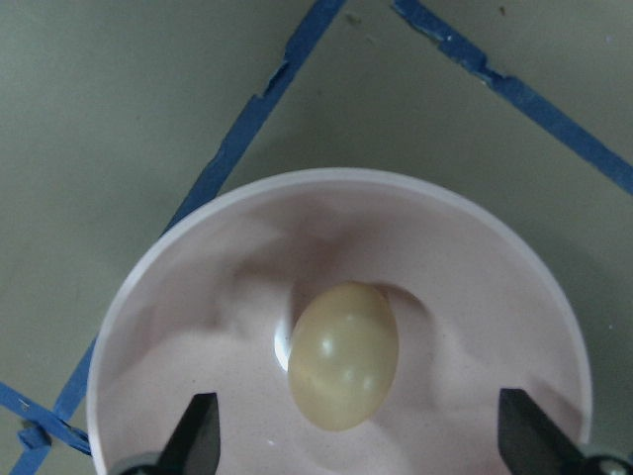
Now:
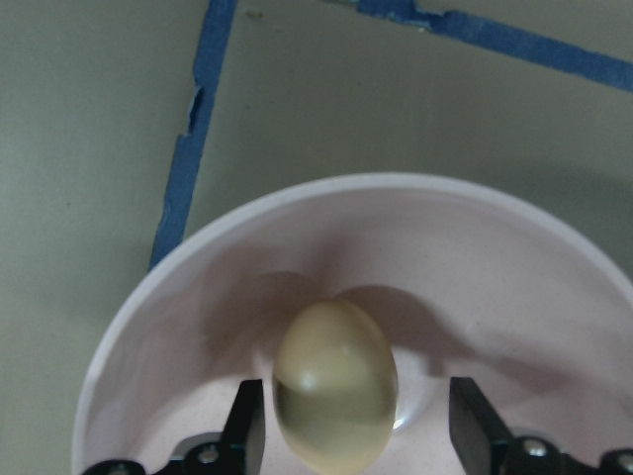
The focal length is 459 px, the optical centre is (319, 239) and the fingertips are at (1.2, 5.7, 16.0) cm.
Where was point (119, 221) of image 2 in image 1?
[176, 147]
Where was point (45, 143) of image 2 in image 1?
[138, 59]
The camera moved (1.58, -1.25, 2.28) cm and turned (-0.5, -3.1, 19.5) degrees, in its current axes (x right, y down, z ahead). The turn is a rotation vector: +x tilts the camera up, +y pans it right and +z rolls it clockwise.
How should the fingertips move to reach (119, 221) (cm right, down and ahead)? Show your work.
In image 1: (176, 147)
Lens distortion: small
Without the rotation = (176, 147) rotated by (0.5, 3.1, -19.5) degrees = (180, 193)
Shift in x = 180 − 119 = 61 px
Pixels from centre = 180 − 319 = -139 px
Depth = (focal length × move right − pixels from centre × move ahead) ÷ shift = (459 × 1.58 − (-139) × 2.28) ÷ 61 = (725.22 − (-316.92)) ÷ 61 = 1042.14 ÷ 61 = 17.1 cm
Right of the camera = (x − centre x) × depth ÷ focal length = (119 − 319) × 17.1 ÷ 459 = -7.5 cm
Down from the camera = (y − centre y) × depth ÷ focal length = (221 − 239) × 17.1 ÷ 459 = -0.7 cm
Offset = (right, down, depth) − fingertips = (-7.5, -0.7, 17.1) − (1.2, 5.7, 16.0) = (-8.7, -6.4, 1.1) cm
Would the fingertips close on that exact spot? no
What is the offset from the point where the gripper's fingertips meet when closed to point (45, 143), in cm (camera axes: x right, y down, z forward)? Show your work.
In image 1: (138, 59)
Lens distortion: small
Without the rotation = (138, 59) rotated by (0.5, 3.1, -19.5) degrees = (116, 124)
Shift in x = 116 − 45 = 71 px
Pixels from centre = 116 − 319 = -203 px
Depth = (focal length × move right − pixels from centre × move ahead) ÷ shift = (459 × 1.58 − (-203) × 2.28) ÷ 71 = (725.22 − (-462.84)) ÷ 71 = 1188.06 ÷ 71 = 16.7 cm
Right of the camera = (x − centre x) × depth ÷ focal length = (45 − 319) × 16.7 ÷ 459 = -10.0 cm
Down from the camera = (y − centre y) × depth ÷ focal length = (143 − 239) × 16.7 ÷ 459 = -3.5 cm
Offset = (right, down, depth) − fingertips = (-10.0, -3.5, 16.7) − (1.2, 5.7, 16.0) = (-11.2, -9.2, 0.7) cm
Would the fingertips close on that exact spot? no
